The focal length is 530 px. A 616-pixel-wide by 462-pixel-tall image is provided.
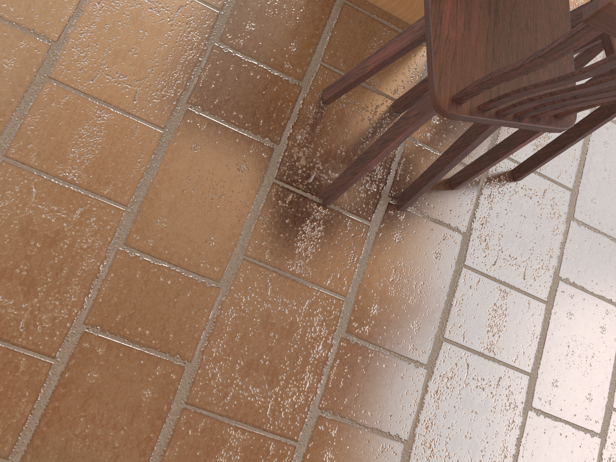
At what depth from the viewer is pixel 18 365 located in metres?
1.59

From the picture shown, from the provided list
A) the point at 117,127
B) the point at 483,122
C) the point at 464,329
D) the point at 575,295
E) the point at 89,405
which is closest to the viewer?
the point at 483,122

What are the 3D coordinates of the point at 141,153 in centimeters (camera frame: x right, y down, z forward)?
(-56, -26, 181)

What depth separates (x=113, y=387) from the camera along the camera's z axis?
5.43ft

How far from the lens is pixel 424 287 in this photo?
6.65 ft

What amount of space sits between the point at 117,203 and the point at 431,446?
54.7 inches

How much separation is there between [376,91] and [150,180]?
3.09ft

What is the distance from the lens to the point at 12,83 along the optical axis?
1.72 meters

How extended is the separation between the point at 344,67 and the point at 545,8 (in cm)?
91

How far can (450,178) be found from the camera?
2136mm

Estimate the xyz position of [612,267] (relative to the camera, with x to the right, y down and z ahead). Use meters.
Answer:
(1.32, 0.16, 2.31)

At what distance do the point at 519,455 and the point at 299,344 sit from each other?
0.96m

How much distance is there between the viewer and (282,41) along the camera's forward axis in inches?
80.0

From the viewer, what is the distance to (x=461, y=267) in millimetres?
2089

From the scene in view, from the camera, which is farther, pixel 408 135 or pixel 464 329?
pixel 464 329

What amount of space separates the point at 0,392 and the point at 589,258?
2248 mm

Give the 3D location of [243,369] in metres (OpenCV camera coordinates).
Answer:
(-0.21, 0.46, 1.78)

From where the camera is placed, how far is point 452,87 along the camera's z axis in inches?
46.4

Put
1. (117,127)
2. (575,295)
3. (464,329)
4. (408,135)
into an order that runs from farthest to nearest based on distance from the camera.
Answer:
1. (575,295)
2. (464,329)
3. (117,127)
4. (408,135)

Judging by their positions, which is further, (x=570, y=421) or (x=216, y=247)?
(x=570, y=421)

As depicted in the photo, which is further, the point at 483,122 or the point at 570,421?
the point at 570,421

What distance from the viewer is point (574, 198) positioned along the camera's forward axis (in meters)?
2.31

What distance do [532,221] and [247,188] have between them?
47.4 inches
